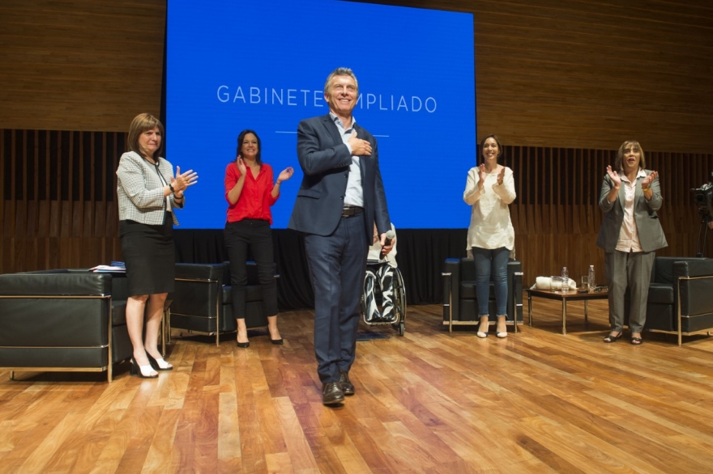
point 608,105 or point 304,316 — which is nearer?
point 304,316

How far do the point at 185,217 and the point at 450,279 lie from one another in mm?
2619

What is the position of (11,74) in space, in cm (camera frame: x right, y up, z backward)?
(-376, 177, -621)

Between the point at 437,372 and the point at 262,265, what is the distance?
1548 millimetres

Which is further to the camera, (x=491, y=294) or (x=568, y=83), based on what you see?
(x=568, y=83)

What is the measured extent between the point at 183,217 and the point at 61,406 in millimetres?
3124

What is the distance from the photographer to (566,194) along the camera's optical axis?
27.4 feet

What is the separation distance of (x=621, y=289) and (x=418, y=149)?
2.72m

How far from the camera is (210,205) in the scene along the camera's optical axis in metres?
5.59

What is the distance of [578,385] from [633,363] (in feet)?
2.43

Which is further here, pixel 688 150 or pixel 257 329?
pixel 688 150

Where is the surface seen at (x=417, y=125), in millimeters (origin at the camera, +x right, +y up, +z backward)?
(661, 1204, -6156)

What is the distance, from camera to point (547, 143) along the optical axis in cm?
809

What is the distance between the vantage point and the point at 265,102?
579 centimetres

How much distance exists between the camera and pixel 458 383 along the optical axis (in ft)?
9.79

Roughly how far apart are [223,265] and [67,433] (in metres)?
2.10

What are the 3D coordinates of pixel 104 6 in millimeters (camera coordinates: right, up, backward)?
(-2789, 2556, -6293)

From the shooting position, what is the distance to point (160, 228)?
10.3 feet

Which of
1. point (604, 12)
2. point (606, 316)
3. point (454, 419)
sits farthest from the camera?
point (604, 12)

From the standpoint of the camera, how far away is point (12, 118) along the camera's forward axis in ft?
20.9

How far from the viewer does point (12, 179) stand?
253 inches

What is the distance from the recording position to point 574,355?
371cm

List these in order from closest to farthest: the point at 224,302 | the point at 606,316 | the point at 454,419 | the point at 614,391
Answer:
the point at 454,419
the point at 614,391
the point at 224,302
the point at 606,316
